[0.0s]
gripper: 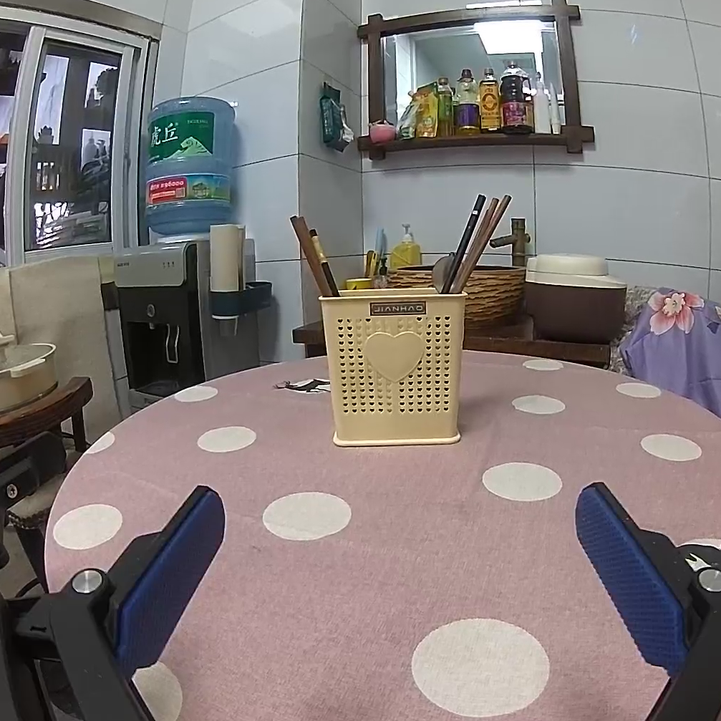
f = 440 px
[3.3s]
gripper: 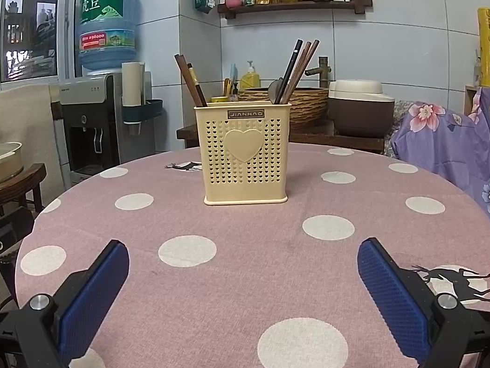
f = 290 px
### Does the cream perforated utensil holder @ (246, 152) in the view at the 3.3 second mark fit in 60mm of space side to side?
No

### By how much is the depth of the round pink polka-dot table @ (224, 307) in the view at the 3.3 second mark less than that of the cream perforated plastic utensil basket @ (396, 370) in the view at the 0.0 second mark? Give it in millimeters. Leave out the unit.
196

